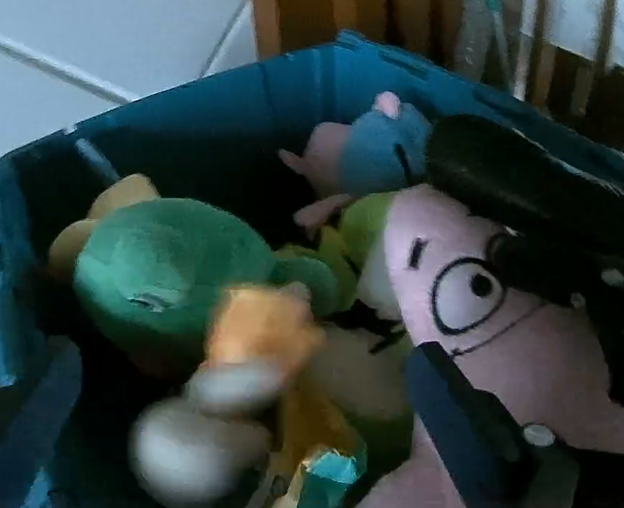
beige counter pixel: Not in view
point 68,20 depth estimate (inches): 17.1
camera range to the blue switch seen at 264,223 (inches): Not found
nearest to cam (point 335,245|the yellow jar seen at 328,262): Can't see any yellow jar
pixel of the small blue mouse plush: 378,138
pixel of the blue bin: 213,102
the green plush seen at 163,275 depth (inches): 7.0
